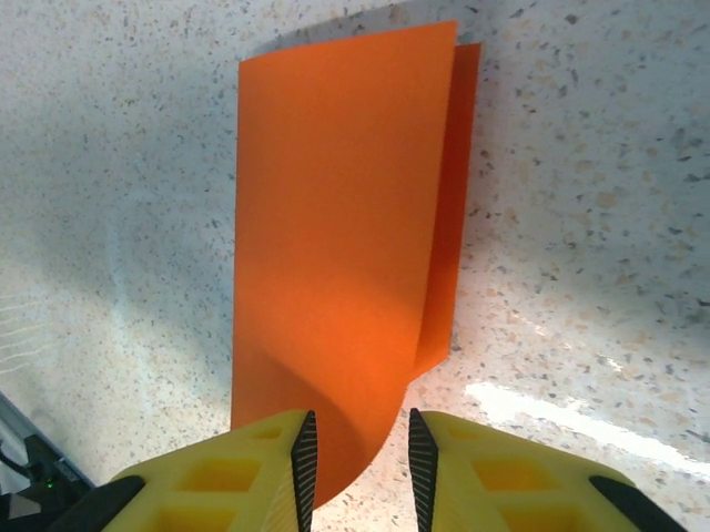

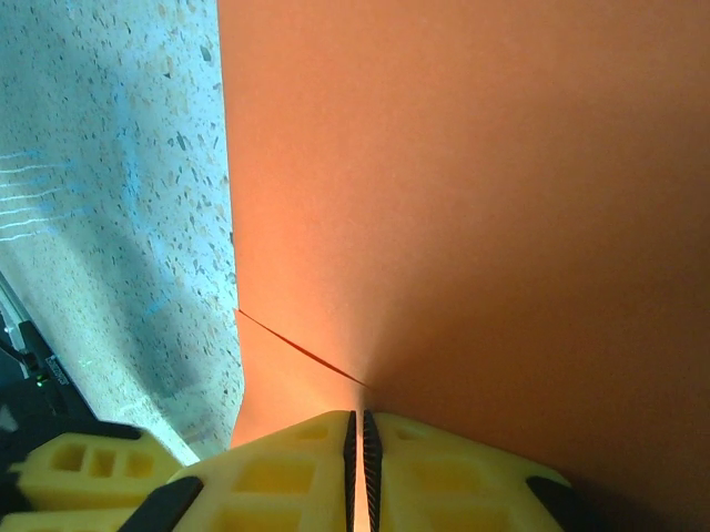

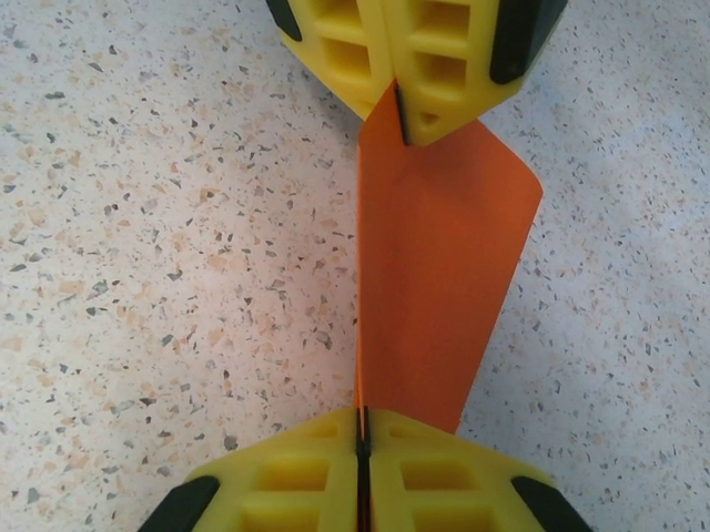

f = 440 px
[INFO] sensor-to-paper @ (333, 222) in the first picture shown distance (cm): 15.3
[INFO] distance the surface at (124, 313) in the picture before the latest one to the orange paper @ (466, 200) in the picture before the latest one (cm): 18.8
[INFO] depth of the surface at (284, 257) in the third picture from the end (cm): 17.1
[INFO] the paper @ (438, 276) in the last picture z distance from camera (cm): 13.6
